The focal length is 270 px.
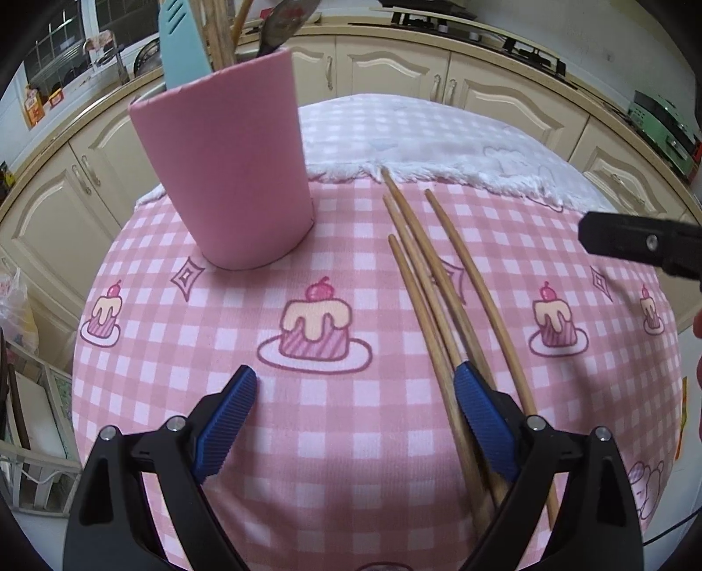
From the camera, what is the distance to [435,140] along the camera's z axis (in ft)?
0.736

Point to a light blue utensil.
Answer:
(180, 39)

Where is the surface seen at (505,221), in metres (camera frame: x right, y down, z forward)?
(0.114, -0.054, 0.174)

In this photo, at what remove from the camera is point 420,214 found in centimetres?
17.3

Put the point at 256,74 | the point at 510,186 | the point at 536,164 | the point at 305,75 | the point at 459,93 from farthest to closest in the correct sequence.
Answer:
the point at 305,75, the point at 459,93, the point at 536,164, the point at 510,186, the point at 256,74

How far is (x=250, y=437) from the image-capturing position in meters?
0.104

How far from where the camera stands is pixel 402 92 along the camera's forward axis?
66.7 cm

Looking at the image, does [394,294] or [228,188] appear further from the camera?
[394,294]

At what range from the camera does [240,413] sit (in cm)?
9.4

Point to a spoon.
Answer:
[285, 17]

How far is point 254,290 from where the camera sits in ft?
0.468

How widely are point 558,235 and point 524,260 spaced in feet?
0.194

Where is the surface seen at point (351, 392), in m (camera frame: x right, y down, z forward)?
(-0.001, 0.044, 0.117)

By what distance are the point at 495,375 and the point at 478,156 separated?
0.672 ft

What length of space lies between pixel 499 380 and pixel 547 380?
1.32 inches

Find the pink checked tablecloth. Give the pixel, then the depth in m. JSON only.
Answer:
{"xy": [175, 351], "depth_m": 0.122}

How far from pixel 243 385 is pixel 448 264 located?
0.417 ft

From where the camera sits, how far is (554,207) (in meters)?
0.190

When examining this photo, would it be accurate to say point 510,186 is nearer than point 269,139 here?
No

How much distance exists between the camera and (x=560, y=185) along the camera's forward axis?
204 mm

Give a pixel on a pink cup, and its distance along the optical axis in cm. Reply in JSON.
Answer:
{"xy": [228, 162], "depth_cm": 9.2}
